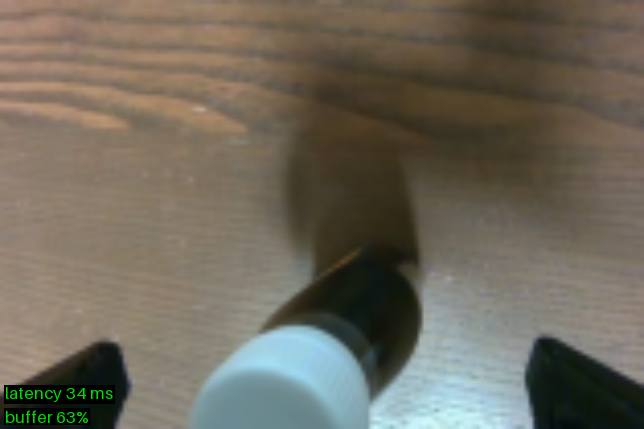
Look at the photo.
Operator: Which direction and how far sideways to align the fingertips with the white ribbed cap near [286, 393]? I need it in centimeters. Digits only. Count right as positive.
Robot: -0.5
